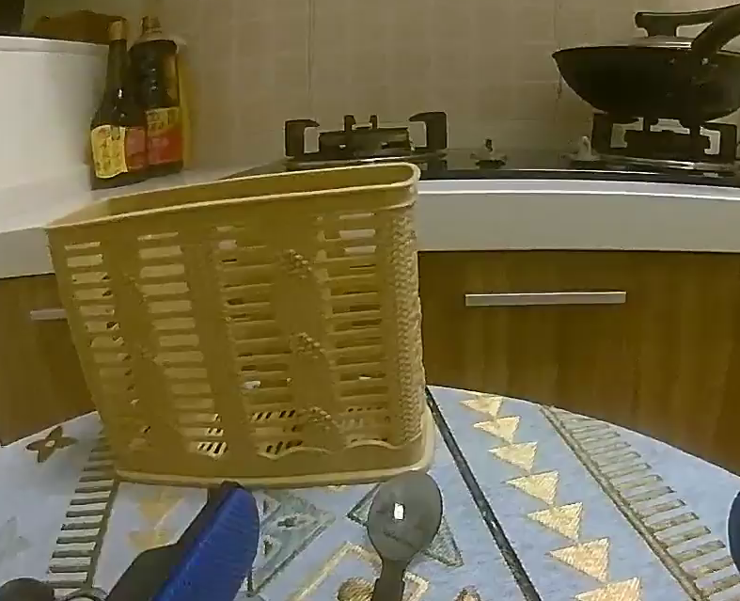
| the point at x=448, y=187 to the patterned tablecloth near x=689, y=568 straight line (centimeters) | 38.0 |
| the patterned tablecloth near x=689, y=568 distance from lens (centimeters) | 19.4 |
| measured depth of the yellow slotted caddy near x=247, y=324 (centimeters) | 26.0 |
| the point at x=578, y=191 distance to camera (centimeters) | 46.0 |
